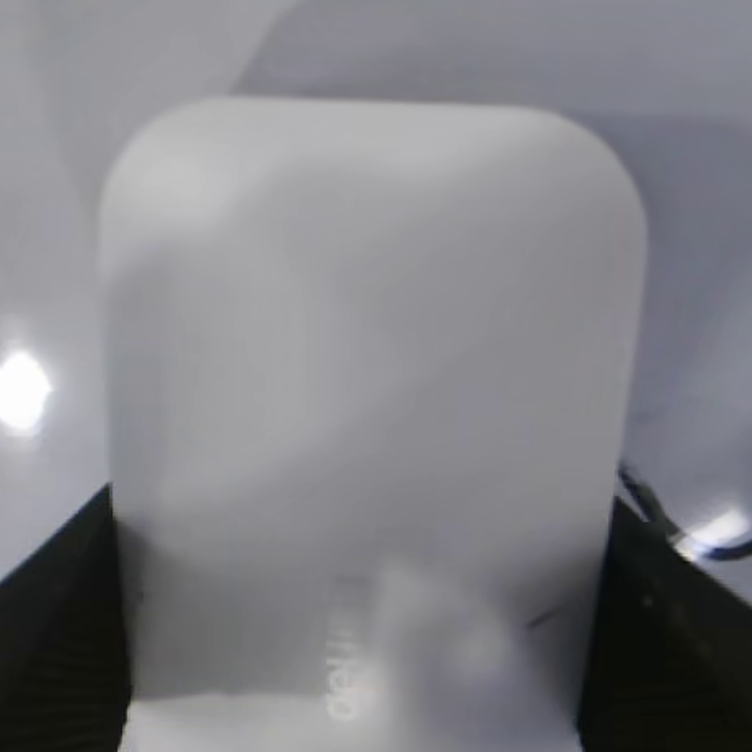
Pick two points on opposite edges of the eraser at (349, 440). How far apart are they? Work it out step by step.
Physical size ≈ 6.0 cm
Opposite edges: (111, 440), (620, 440)
Size in pixels = 620 − 111 = 509 px
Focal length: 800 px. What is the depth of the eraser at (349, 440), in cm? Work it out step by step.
Depth = focal length × physical size ÷ size in pixels = 800 × 6.0 ÷ 509 = 9.4 cm
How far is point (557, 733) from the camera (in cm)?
10.2
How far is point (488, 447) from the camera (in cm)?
9.3
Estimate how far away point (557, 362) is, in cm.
9.0
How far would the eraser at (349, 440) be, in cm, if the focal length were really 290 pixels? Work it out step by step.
Depth = focal length × physical size ÷ size in pixels = 290 × 6.0 ÷ 509 = 3.4 cm
